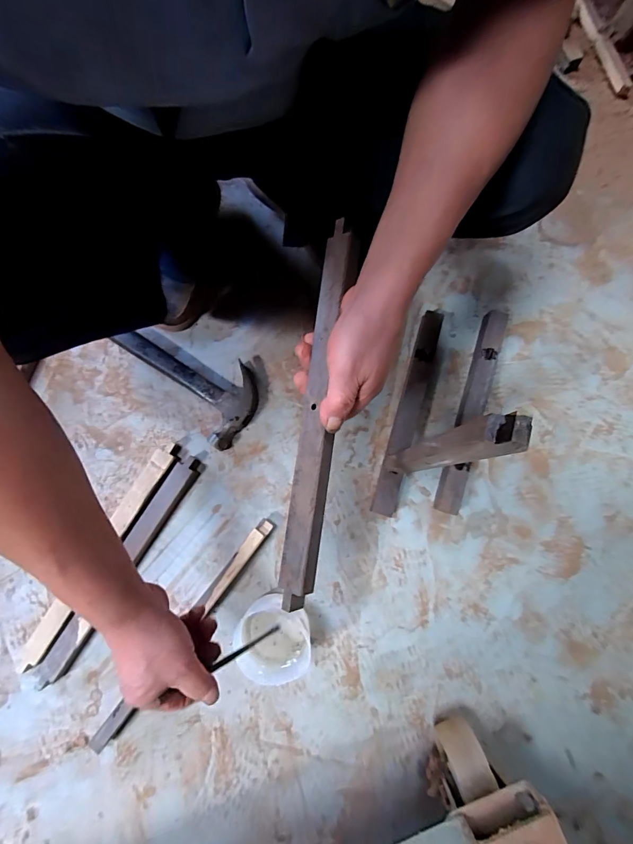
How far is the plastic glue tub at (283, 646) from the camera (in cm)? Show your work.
Opposite edges: (272, 592), (271, 687)
Physical span: about 12.7 cm
Apparent span = sqrt((272 - 271)^2 + (687 - 592)^2) = 95 px
Focal length: about 400 px
Depth = focal length * physical span / apparent span = 400 * 12.7 / 95 = 53.5 cm
